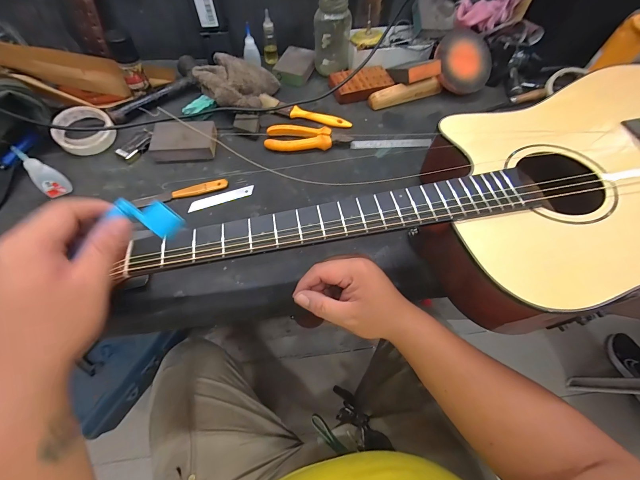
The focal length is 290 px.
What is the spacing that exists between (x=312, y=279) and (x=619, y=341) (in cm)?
138.7

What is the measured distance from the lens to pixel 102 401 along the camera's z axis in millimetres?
663

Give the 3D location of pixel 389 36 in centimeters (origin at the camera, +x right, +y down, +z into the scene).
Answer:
(15.6, -45.5, 64.5)

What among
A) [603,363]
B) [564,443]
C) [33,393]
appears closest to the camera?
[33,393]

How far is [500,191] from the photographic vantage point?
1.108 feet

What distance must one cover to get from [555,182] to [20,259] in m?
0.607

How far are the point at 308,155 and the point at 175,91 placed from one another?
0.990 ft

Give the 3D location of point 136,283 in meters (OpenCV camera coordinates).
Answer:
(-0.236, 0.056, 0.371)

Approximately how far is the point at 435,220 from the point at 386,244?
0.116m

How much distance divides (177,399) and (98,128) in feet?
1.564

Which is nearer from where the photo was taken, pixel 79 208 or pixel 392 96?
pixel 79 208

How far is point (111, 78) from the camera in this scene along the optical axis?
0.535 meters

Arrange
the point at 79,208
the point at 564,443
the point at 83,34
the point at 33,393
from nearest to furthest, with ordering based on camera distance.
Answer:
1. the point at 33,393
2. the point at 79,208
3. the point at 564,443
4. the point at 83,34

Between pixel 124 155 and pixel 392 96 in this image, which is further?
pixel 392 96

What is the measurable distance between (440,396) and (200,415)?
36.3 cm

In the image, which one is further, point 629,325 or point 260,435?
point 629,325

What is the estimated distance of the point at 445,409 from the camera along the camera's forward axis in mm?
345

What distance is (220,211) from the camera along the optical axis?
0.452m

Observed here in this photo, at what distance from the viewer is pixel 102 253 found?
0.743 ft

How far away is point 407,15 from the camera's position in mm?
632

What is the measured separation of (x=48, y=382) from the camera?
208 mm

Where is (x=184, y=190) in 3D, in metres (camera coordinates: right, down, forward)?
(-0.216, -0.079, 0.458)

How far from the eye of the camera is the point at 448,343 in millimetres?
329
